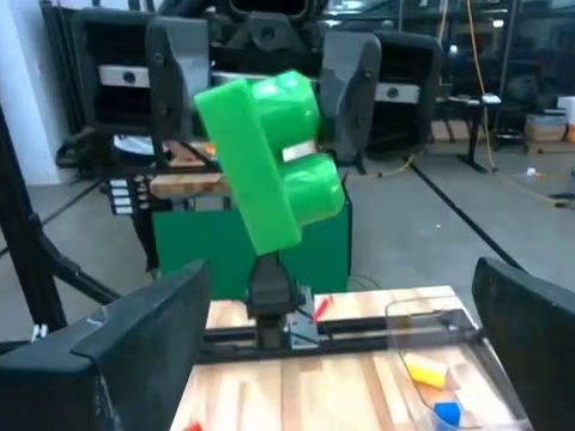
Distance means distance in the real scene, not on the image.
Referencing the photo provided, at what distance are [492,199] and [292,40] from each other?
12.654 ft

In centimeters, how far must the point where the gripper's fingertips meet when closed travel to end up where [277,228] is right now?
4.2

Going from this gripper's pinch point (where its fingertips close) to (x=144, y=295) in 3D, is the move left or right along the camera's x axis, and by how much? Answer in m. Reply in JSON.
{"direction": "left", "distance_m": 0.048}

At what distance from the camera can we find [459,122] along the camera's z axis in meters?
5.149

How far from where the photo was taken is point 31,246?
1.979 feet

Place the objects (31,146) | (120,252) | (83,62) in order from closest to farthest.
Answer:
(83,62)
(120,252)
(31,146)

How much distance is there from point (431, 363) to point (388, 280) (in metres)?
1.839

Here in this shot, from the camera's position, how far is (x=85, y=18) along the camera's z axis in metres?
0.189

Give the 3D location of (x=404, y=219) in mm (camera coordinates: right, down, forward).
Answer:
(999, 35, 3253)

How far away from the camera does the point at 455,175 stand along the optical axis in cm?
425.3

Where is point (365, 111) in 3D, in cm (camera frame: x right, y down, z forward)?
(4.0, -5.3, 19.5)

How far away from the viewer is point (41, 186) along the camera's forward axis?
4.372m

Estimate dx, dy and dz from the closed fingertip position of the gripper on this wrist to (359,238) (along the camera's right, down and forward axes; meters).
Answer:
(0.544, 0.161, 2.857)

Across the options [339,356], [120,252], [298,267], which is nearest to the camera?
[339,356]

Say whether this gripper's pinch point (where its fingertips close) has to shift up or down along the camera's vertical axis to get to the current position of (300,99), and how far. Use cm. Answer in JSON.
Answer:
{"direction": "up", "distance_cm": 5.8}

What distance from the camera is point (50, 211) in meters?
3.681

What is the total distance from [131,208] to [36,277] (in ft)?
4.162

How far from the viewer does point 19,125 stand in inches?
161.99

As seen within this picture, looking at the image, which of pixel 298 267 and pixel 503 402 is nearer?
pixel 503 402

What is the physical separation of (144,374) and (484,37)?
5385mm

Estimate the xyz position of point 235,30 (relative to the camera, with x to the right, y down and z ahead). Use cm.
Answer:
(-2.8, -10.0, 21.2)

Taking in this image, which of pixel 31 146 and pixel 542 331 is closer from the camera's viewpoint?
pixel 542 331

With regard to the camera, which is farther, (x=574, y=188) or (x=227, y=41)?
(x=574, y=188)

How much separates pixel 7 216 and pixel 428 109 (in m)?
0.605

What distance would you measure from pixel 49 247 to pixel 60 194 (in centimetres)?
398.8

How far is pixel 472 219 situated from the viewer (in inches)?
123.68

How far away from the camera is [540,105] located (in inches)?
187.28
